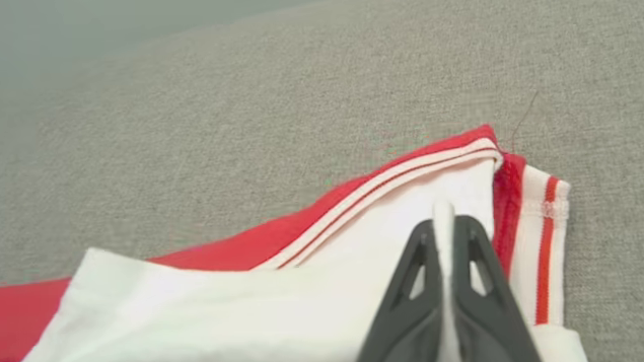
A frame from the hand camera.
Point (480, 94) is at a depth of 23cm.
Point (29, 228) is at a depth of 30cm.
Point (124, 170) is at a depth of 30cm.
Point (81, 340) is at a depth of 15cm.
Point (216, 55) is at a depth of 38cm.
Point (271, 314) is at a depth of 14cm.
